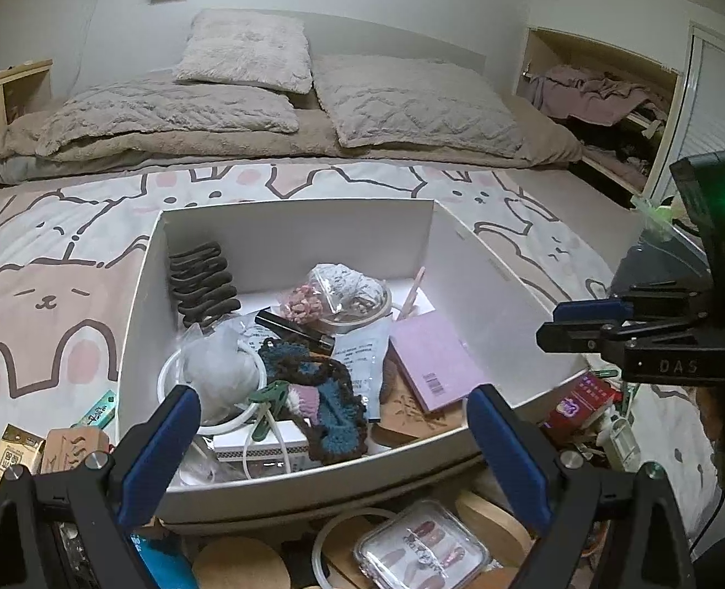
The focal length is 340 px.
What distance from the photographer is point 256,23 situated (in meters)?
0.724

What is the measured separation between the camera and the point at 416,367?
291 mm

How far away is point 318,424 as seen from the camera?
0.214 m

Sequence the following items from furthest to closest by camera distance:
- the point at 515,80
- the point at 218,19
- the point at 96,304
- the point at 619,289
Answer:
the point at 515,80 → the point at 218,19 → the point at 619,289 → the point at 96,304

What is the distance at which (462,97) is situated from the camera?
94.1cm

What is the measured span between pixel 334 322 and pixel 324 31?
3.662 feet

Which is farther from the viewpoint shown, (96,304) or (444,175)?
(444,175)

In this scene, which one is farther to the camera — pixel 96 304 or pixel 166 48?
pixel 166 48

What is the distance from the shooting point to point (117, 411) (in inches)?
5.11

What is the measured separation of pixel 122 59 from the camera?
712 mm

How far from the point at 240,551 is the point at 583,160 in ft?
5.158

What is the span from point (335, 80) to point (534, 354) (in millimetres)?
944

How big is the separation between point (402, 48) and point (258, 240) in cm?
118.1

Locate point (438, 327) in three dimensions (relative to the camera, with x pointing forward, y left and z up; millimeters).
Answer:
(325, -74, -32)

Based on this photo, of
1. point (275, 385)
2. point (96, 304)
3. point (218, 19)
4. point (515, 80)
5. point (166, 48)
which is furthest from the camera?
point (515, 80)

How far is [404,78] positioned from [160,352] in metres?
1.015

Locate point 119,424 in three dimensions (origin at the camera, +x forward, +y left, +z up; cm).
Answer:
(12.7, 11.9, -6.6)

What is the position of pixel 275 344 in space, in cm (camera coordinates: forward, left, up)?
(26.4, 7.0, -4.0)

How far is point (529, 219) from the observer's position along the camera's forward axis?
0.707m

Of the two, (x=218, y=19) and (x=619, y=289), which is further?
(x=218, y=19)

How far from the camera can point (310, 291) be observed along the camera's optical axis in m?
0.353

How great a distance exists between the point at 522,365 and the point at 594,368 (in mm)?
193

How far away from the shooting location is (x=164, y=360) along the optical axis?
24.1cm
